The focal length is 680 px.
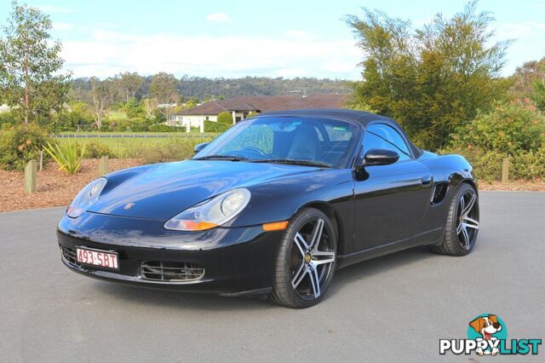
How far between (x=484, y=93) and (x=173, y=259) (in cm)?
1883

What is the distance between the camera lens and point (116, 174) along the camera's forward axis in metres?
5.80

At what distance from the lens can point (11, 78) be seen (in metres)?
24.8

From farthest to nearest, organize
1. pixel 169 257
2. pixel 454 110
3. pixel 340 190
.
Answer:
pixel 454 110, pixel 340 190, pixel 169 257

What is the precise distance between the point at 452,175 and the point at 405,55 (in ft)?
51.8

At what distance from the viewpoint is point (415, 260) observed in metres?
6.96

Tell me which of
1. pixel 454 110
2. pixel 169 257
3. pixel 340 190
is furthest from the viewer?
pixel 454 110

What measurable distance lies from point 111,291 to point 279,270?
60.1 inches

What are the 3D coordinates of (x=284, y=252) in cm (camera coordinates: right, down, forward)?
(9, 50, 479)

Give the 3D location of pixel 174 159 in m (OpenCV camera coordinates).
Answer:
(-2.80, -0.62, 19.27)

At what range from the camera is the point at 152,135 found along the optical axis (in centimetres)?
6506

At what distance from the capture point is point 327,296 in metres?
5.44

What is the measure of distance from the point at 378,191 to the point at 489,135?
13.3 m

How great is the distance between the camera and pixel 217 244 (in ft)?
14.8

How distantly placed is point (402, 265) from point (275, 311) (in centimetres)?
216

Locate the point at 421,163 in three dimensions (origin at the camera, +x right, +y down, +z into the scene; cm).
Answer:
(148, -18, 672)

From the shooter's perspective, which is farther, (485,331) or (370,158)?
(370,158)

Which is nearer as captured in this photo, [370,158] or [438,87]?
[370,158]

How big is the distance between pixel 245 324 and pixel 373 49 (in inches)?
767

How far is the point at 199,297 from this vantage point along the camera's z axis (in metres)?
5.26

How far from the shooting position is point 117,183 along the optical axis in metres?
5.54

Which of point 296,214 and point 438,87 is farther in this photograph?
point 438,87

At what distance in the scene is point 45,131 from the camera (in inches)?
687
